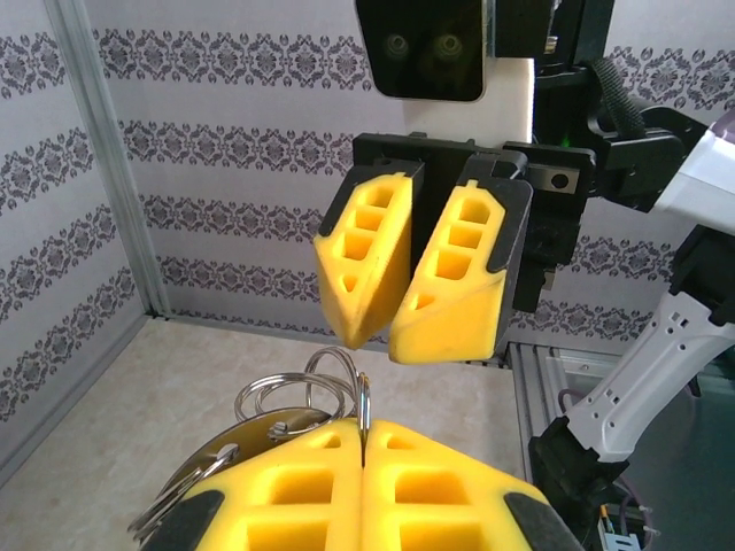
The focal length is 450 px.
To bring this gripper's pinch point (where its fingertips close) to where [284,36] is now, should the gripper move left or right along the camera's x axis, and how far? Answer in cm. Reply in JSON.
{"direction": "left", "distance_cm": 10.7}

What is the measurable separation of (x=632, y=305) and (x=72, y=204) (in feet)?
3.110

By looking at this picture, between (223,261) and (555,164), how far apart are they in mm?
789

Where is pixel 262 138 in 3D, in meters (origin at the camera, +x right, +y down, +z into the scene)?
(-0.156, -0.226, 0.724)

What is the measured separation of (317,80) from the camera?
0.657m

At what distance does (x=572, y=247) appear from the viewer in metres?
0.178

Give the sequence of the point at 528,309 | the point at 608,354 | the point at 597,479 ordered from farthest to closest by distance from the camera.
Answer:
the point at 608,354, the point at 597,479, the point at 528,309

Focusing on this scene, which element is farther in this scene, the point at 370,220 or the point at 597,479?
the point at 597,479

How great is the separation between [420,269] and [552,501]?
1.751 ft

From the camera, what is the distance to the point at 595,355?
2.692ft

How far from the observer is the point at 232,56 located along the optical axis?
0.660m

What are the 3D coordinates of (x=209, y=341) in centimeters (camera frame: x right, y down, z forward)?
(-28.4, 11.8, 85.3)

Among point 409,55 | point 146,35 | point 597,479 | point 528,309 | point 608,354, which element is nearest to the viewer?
point 409,55

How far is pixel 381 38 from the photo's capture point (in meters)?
0.155

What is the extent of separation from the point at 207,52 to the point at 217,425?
563mm

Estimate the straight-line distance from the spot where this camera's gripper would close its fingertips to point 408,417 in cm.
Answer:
65.0

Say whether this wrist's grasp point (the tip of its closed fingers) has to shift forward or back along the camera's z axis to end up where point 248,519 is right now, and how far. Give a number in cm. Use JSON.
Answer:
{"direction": "back", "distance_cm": 3.4}

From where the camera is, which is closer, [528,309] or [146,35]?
[528,309]

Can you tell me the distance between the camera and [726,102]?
577mm

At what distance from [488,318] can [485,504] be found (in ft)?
0.260

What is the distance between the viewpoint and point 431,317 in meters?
0.127

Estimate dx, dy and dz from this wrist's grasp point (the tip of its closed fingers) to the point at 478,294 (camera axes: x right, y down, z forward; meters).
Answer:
(0.033, -0.030, 0.035)

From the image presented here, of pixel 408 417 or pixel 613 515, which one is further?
pixel 408 417

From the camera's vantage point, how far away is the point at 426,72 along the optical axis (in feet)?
0.522

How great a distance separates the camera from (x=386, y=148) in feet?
0.595

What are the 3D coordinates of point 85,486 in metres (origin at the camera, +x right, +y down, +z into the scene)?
(-0.376, 0.283, 0.612)

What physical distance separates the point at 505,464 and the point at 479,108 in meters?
0.606
